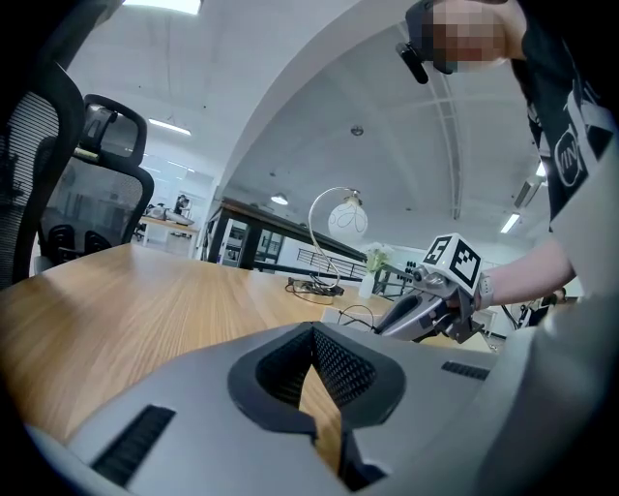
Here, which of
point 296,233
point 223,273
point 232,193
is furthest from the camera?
point 232,193

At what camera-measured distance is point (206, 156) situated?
332.2cm

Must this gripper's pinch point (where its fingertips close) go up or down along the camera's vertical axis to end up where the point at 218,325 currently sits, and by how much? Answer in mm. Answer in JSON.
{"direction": "down", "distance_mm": 58}

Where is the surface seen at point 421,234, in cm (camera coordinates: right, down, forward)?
(470.9, -62.1, 520.5)

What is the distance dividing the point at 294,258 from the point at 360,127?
608.5 centimetres

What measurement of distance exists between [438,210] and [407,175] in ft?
6.49

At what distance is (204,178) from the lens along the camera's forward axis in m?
3.80

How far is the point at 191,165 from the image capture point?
3.42m

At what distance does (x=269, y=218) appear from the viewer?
24.53 inches

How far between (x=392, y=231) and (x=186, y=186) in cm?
781.4

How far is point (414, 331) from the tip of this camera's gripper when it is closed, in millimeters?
157

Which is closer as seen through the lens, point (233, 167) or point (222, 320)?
point (222, 320)

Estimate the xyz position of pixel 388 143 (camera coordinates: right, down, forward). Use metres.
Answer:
(1.613, -2.164, 2.356)

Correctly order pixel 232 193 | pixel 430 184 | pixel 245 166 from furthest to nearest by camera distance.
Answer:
pixel 232 193, pixel 245 166, pixel 430 184

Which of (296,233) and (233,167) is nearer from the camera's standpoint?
(296,233)

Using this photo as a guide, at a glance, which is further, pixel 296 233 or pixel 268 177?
pixel 268 177

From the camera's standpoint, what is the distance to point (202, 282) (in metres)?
0.30

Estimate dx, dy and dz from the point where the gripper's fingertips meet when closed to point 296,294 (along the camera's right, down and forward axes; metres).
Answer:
(-0.049, 0.089, 0.332)

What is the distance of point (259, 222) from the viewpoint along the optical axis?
617mm

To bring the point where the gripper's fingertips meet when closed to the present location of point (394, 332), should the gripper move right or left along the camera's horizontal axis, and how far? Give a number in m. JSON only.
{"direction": "right", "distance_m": 0.109}

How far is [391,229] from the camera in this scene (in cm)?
569.3

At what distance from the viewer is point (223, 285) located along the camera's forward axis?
1.087 ft

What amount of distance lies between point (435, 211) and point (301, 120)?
4780 mm

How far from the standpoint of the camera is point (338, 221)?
0.44 m

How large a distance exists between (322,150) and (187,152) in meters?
3.90

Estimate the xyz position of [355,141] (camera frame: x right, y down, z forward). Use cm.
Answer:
(98.2, -230.0, 259.7)

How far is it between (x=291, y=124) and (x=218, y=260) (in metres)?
3.34
